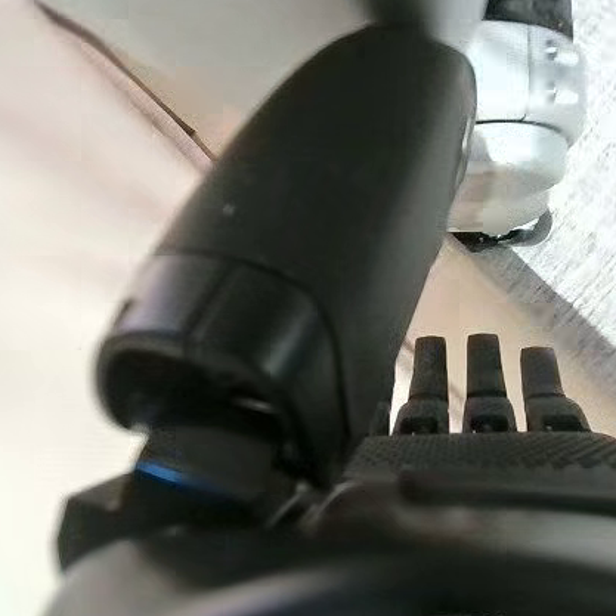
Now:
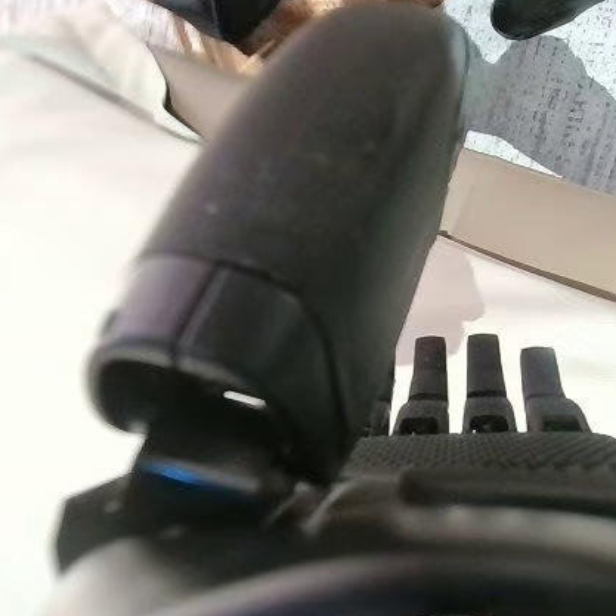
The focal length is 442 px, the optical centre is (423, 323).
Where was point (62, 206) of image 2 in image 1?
out of view
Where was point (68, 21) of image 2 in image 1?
out of view
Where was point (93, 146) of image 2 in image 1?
out of view
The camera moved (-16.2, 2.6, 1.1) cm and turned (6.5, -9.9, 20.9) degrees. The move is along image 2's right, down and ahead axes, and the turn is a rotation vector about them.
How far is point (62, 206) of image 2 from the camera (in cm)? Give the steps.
Match in image 1: out of view, so can't triangulate
Depth by eye ≈ 28.8 cm
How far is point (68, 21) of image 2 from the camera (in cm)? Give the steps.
Match in image 1: out of view, so can't triangulate
Depth by eye ≈ 50.3 cm
